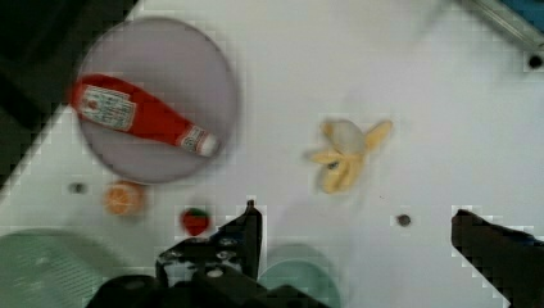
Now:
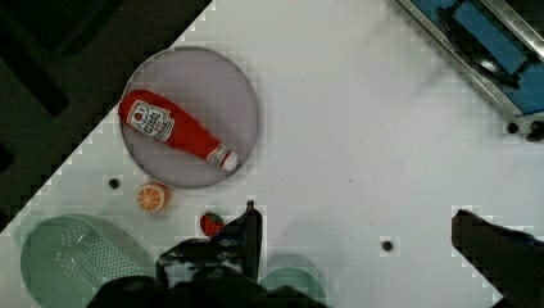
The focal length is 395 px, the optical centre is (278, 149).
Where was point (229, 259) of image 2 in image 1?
on the gripper
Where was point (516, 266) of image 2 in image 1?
on the gripper
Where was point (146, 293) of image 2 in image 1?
on the gripper
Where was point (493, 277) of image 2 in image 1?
on the gripper
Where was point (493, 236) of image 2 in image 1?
on the gripper
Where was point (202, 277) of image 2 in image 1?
on the gripper
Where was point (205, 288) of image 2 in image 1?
on the gripper
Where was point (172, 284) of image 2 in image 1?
on the gripper
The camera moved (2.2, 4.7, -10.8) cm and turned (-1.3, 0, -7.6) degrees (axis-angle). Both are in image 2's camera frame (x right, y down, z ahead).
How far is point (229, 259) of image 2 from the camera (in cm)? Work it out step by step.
Same point in image 1: it moves with the camera, so can't triangulate
Depth by eye ≈ 11.1 cm
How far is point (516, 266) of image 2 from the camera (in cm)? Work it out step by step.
Same point in image 1: it moves with the camera, so can't triangulate
Depth by eye ≈ 12.6 cm
